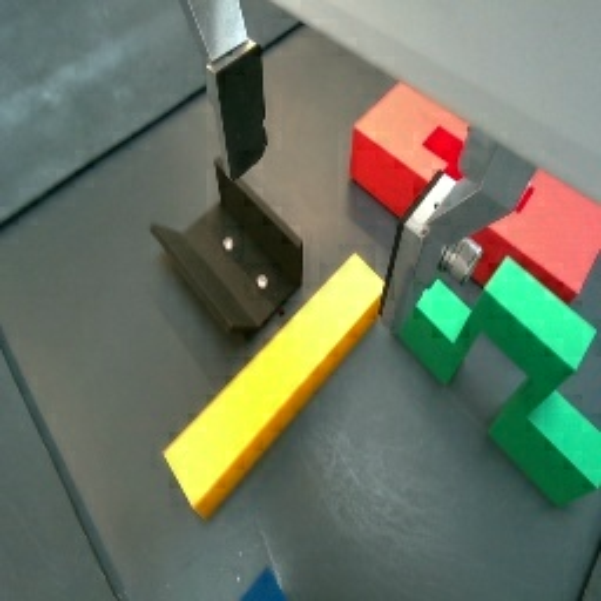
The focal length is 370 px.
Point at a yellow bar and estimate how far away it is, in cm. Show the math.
Pixel: (217, 449)
Opposite edges: (251, 361), (302, 406)
Size in the image = sqrt((302 - 251)^2 + (406 - 361)^2) = 68 px
Actual size: about 5.1 cm
Distance = focal length * actual size / size in the image = 370 * 5.1 / 68 = 27.7 cm
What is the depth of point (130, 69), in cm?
45.0
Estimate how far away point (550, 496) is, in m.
0.272
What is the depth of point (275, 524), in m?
0.269
